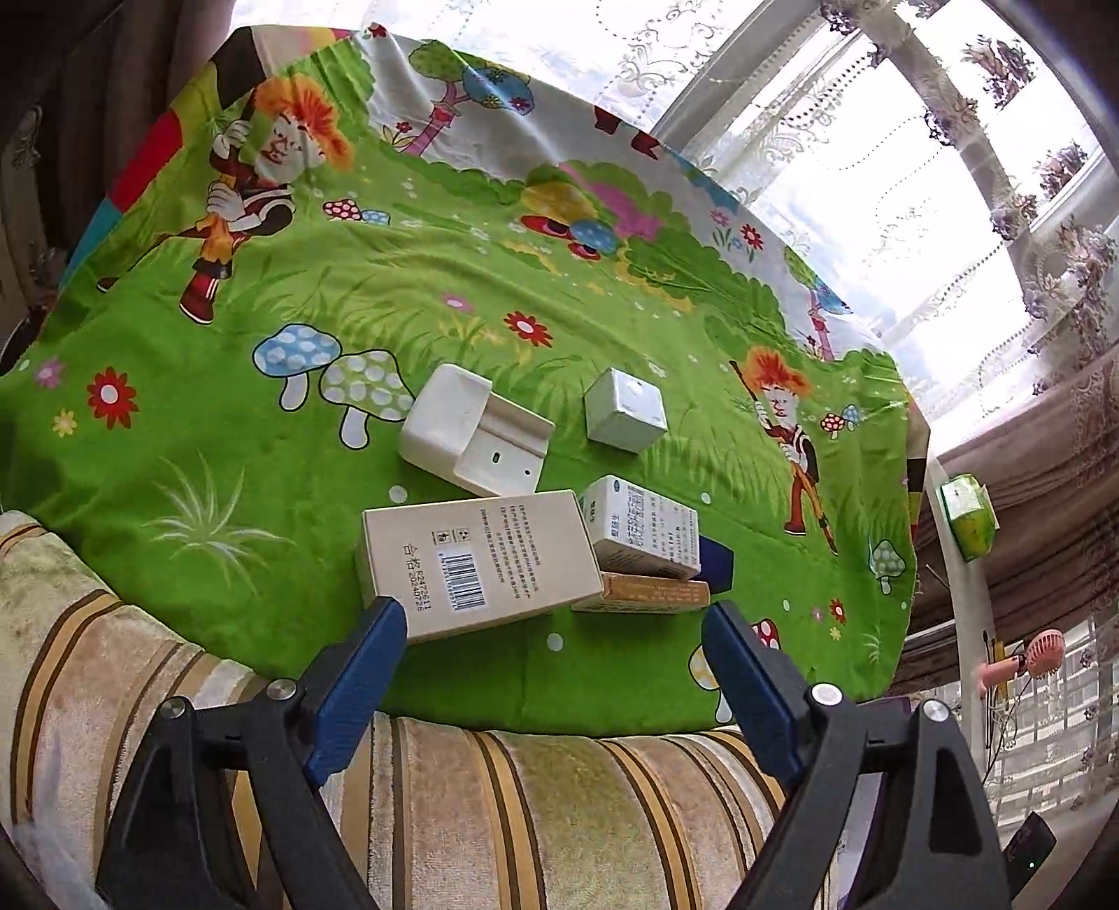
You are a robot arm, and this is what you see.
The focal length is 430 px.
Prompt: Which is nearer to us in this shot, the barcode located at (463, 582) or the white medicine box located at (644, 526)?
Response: The barcode, by the look of it.

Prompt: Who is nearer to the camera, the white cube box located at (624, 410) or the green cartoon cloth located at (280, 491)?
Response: The green cartoon cloth is closest.

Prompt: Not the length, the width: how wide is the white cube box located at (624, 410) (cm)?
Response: The white cube box located at (624, 410): about 6.1 cm.

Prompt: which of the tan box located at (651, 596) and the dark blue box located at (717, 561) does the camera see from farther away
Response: the dark blue box

